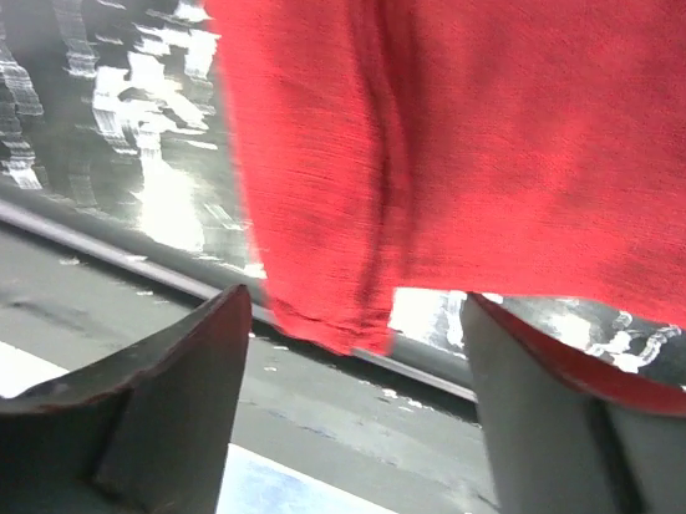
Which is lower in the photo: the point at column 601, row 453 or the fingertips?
the point at column 601, row 453

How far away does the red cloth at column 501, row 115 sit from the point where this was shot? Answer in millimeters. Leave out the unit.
157

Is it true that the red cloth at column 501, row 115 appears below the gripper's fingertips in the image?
no

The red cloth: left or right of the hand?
right

